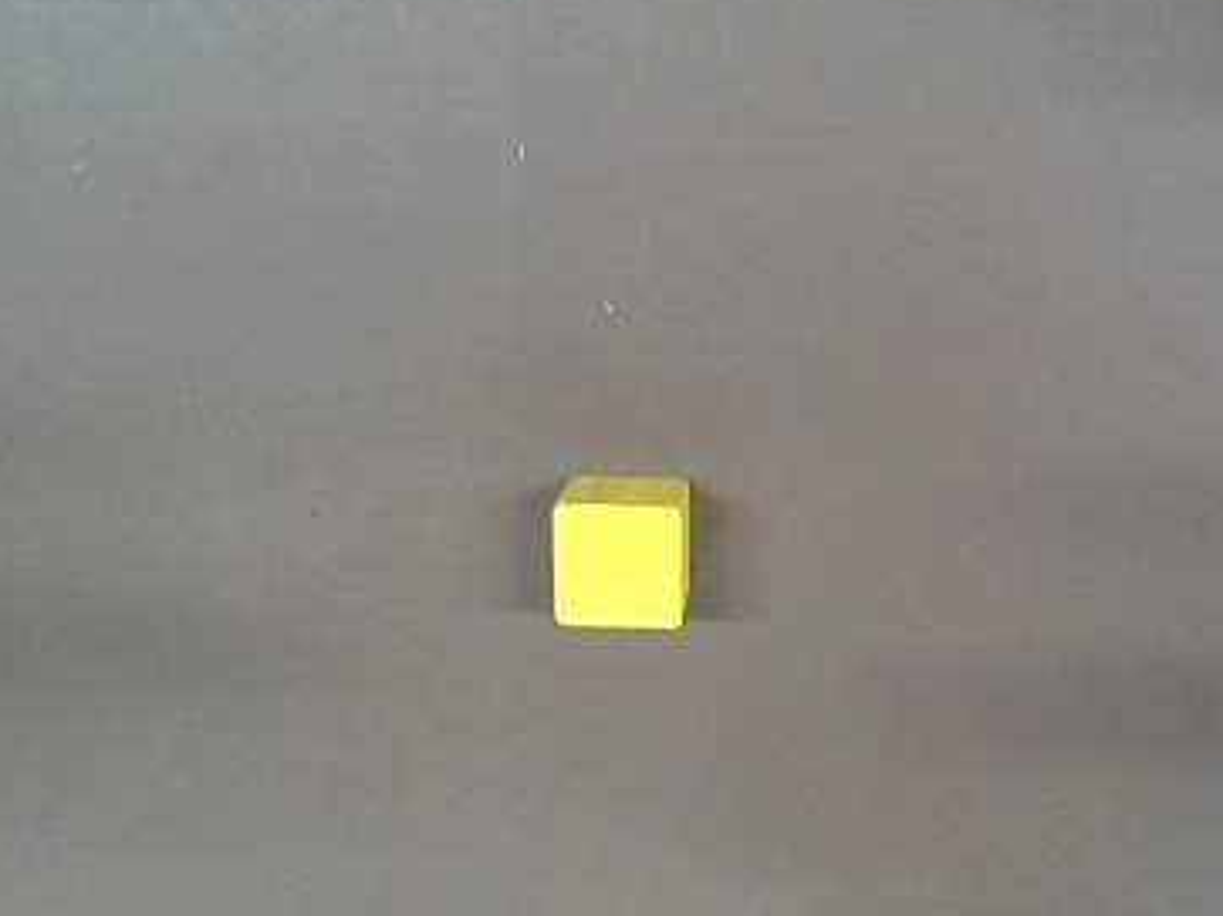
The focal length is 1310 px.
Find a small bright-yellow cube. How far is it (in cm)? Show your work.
Pixel: (616, 525)
Edge pixels: (621, 478), (621, 627)
Size in the image = 627 - 478 = 149 px
True size ≈ 5.9 cm
Distance from the camera = focal length × true size / size in the image = 1310 × 5.9 / 149 = 51.9 cm
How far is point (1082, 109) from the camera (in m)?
0.495
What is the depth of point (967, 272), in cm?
51.3
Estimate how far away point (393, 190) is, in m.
0.506
